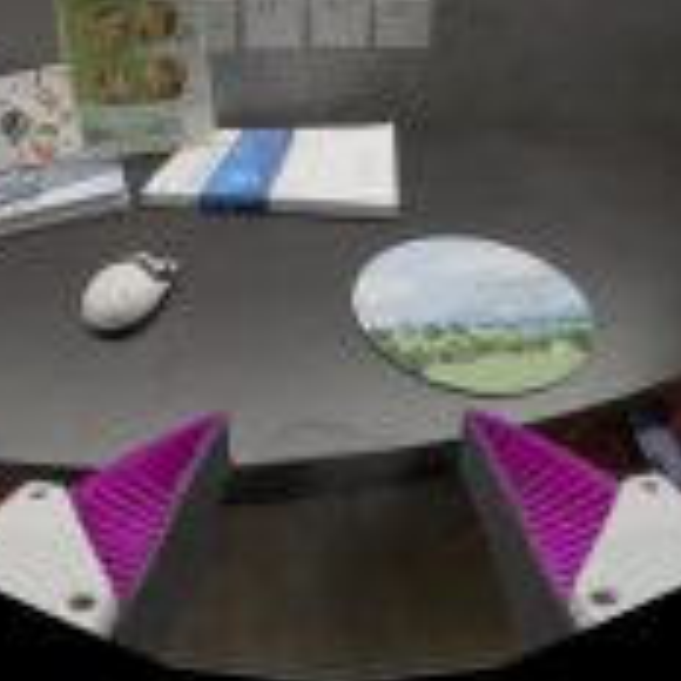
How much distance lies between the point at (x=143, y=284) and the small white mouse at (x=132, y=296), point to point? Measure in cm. Approx. 1.8 centimeters.
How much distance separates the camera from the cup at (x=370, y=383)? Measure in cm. I'd need a view that shows the cup, and this one doesn't.
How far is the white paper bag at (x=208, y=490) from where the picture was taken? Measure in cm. I can't see the white paper bag here.
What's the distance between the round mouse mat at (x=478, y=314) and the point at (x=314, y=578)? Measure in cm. Approx. 107.8 centimeters.
